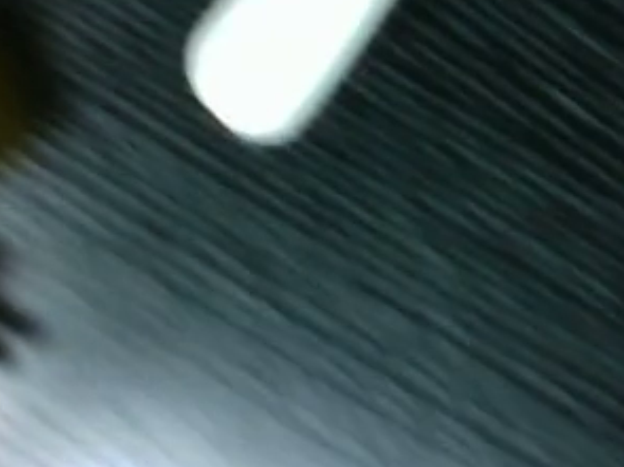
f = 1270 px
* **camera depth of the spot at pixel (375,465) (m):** 0.278
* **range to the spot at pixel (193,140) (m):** 0.273
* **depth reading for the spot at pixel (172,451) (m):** 0.286
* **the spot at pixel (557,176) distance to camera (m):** 0.258
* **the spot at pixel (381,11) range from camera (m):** 0.260
